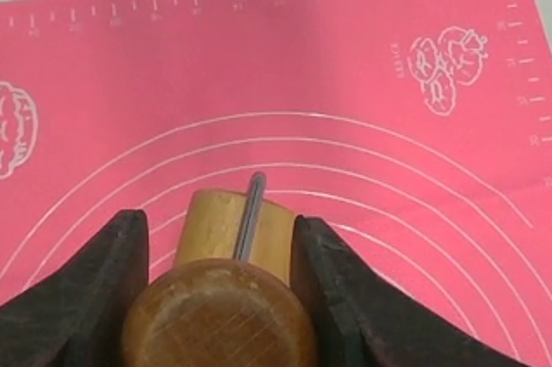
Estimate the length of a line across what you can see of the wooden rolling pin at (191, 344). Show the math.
Actual size ≈ 2.4 cm
Edges: (123, 344), (314, 344)
Size in the image = 314 - 123 = 191 px
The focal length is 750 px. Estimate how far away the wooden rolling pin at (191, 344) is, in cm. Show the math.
Distance from the camera = focal length × actual size / size in the image = 750 × 2.4 / 191 = 9.4 cm
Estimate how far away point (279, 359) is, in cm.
9.4
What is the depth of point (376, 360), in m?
0.08
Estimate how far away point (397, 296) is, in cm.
10.0
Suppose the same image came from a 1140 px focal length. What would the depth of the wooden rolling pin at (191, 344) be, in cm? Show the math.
Distance from the camera = focal length × actual size / size in the image = 1140 × 2.4 / 191 = 14.3 cm
